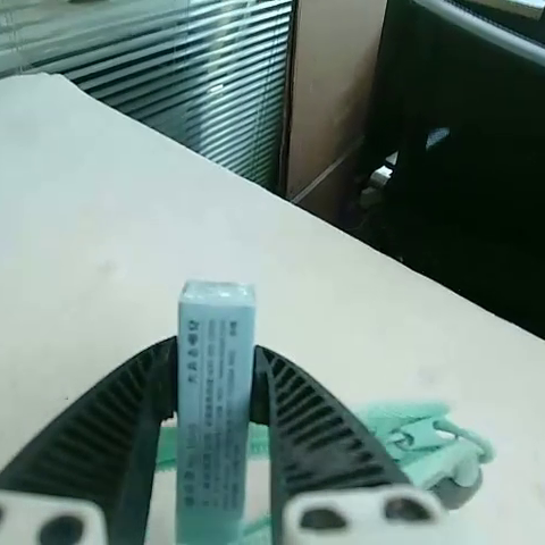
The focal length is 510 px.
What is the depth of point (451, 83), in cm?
61.8
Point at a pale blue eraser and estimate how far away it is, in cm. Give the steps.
Position in the image: (214, 438)
Edges: (177, 411), (249, 413)
Apparent size = sqrt((249 - 177)^2 + (413 - 411)^2) = 72 px
Actual size: about 1.7 cm
Depth = focal length * actual size / apparent size = 510 * 1.7 / 72 = 12.0 cm
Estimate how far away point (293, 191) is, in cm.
146.4
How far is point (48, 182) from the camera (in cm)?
56.2
